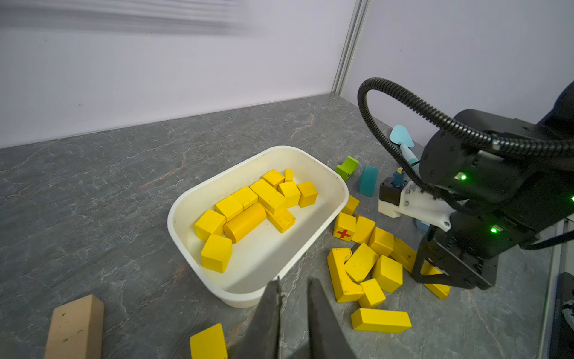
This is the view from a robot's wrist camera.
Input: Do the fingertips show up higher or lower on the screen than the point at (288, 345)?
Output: higher
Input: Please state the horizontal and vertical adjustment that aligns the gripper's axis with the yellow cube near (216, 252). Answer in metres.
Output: left by 0.091 metres, down by 0.104 metres
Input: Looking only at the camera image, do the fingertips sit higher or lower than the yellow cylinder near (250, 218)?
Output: lower
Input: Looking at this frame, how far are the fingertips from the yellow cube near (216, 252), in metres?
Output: 0.185 metres
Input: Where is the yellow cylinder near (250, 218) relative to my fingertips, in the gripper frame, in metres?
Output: left by 0.058 metres, down by 0.100 metres, forward by 0.180 metres
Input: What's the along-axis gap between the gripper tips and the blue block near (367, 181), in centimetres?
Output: 30.5 centimetres
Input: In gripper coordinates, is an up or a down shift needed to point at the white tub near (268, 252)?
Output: down
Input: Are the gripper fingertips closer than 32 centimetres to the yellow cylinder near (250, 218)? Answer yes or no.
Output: yes
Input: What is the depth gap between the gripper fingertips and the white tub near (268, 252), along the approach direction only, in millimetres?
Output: 155 millimetres
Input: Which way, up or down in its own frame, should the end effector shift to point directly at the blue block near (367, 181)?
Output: down
